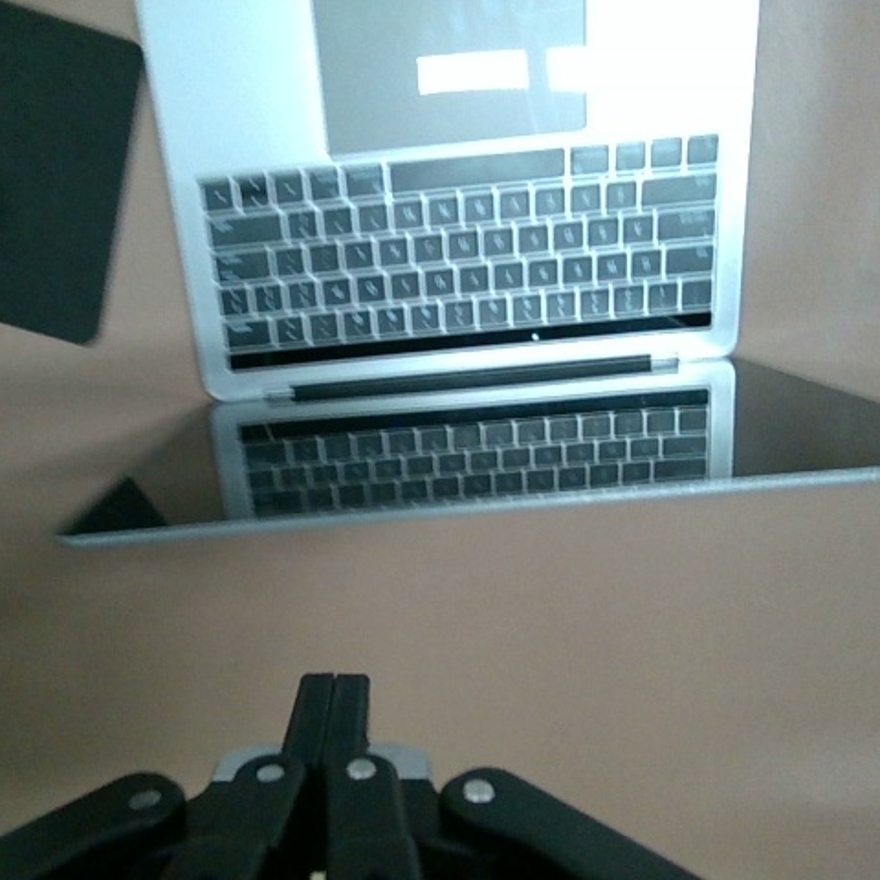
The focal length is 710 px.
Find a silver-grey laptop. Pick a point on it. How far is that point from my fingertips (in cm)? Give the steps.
Where the fingertips would meet: at (335, 716), depth ~ 16.4 cm
Silver-grey laptop: at (429, 191), depth ~ 37.4 cm
Forward = object depth - fingertip depth = 37.4 - 16.4 = 21.0 cm
Right of the fingertips ~ 3.7 cm
Down from the fingertips ~ -19.8 cm
Total distance = sqrt(forward**2 + right**2 + down**2) = sqrt(21.0**2 + 3.7**2 + (-19.8)**2) = 29.1 cm
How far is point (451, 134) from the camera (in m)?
0.365
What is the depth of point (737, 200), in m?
0.376
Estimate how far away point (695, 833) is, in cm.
51.6
